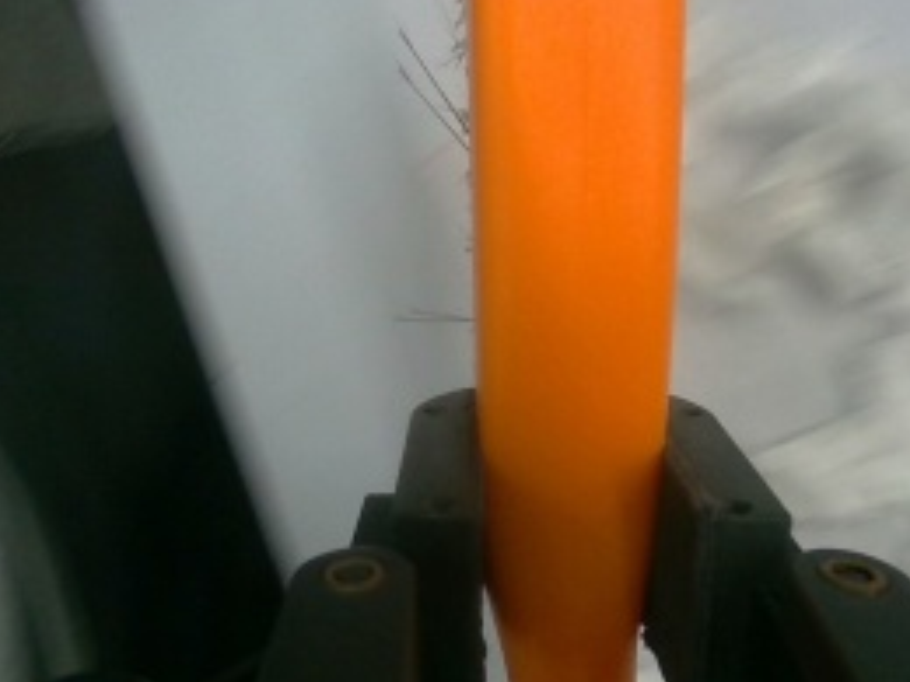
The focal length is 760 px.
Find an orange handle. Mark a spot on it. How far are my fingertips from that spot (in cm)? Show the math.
Where the fingertips would meet: pixel (549, 456), depth ≈ 11.2 cm
Orange handle: pixel (575, 54), depth ≈ 7.6 cm
Ahead = object depth - fingertip depth = 7.6 - 11.2 = -3.6 cm
Right of the fingertips ≈ 0.0 cm
Down from the fingertips ≈ -4.2 cm
Total distance = √(ahead² + right² + down²) = √((-3.6)² + 0.0² + (-4.2)²) = 5.5 cm
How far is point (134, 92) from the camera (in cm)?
25.5
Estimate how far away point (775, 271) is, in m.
0.216
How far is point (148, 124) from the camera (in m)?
0.252
